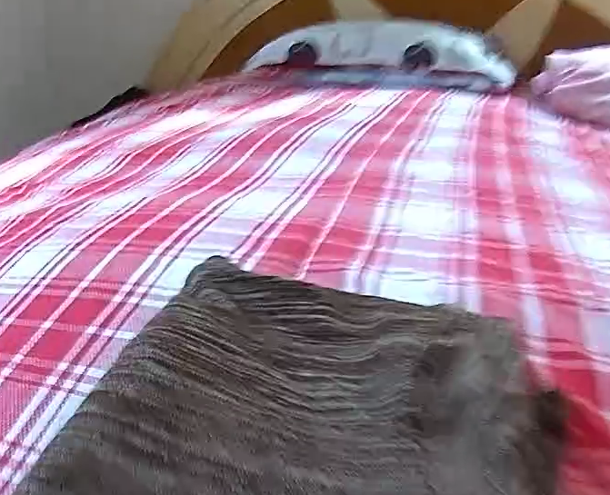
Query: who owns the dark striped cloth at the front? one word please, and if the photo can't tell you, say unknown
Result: unknown
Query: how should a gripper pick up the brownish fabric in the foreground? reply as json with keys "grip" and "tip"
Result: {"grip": "gentle pinch on an edge or corner", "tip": "lift slowly and avoid grabbing the bedspread underneath"}
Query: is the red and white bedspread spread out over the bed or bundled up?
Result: it's spread out over the bed.
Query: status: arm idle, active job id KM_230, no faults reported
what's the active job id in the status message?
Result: it's KM_230
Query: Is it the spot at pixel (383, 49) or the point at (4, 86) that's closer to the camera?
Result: spot at pixel (383, 49)
